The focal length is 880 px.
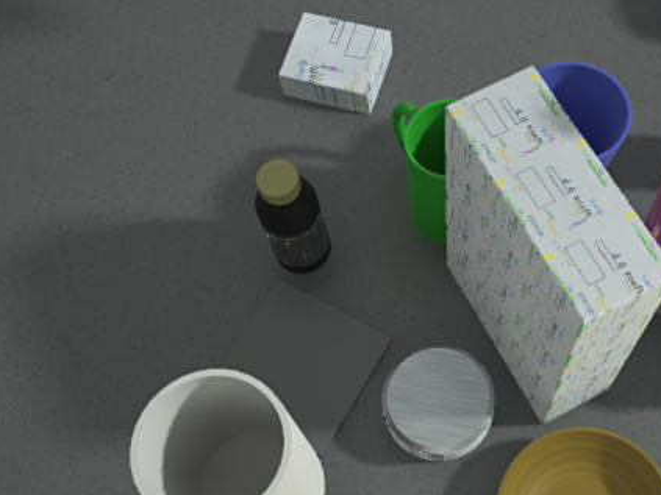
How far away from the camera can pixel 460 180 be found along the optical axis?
22.45 inches

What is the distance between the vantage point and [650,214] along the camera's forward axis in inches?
24.56

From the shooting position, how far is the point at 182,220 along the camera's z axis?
2.563 ft

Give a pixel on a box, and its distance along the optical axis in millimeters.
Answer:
(546, 244), 480 millimeters

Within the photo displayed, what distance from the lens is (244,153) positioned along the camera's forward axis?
2.632 feet

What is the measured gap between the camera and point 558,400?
2.006 feet

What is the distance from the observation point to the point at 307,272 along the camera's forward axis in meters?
0.74

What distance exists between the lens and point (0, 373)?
2.432ft

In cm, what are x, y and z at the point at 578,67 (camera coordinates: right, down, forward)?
(19.4, -14.1, 68.8)

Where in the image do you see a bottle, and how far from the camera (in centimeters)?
(291, 217), 66.5 centimeters

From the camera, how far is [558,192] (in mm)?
493

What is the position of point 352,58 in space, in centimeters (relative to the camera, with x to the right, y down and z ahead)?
(2.0, -16.5, 79.4)
